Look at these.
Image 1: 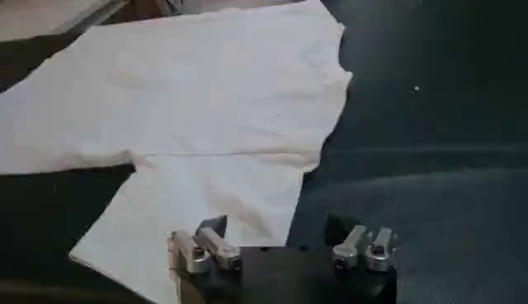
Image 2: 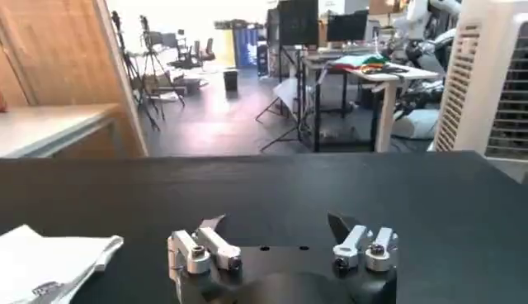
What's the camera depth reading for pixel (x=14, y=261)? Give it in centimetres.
34.6
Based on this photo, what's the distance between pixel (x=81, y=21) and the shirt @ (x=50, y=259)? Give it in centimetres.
133.9
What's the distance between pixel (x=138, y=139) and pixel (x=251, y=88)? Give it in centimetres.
486.2
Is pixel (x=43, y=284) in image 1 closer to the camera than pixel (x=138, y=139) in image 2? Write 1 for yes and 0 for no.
1
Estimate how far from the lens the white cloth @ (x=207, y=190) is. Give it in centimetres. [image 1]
27.4
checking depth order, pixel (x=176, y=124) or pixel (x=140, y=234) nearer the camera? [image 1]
pixel (x=140, y=234)
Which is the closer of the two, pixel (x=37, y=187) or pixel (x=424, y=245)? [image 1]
pixel (x=424, y=245)
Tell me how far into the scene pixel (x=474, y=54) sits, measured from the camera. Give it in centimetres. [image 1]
36.6
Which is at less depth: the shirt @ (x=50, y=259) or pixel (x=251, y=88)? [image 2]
shirt @ (x=50, y=259)
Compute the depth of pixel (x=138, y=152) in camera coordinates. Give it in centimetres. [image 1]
33.0
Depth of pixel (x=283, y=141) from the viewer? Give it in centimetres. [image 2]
289.0
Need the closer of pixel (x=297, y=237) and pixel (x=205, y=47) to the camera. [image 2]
pixel (x=297, y=237)
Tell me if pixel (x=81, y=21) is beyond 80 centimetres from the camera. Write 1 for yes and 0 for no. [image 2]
1
